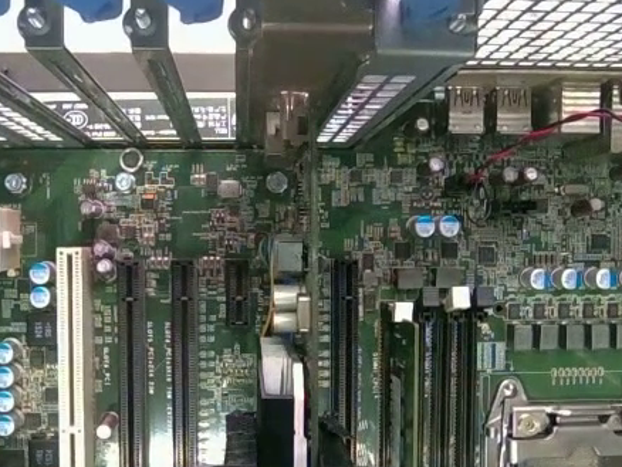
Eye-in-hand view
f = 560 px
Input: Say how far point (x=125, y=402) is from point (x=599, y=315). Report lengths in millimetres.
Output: about 191 millimetres
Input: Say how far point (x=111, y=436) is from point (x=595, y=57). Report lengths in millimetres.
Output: about 213 millimetres
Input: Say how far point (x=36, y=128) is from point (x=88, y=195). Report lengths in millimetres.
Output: about 38 millimetres
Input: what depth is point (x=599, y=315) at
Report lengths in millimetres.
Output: about 233 millimetres
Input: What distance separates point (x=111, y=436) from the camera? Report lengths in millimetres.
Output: about 206 millimetres
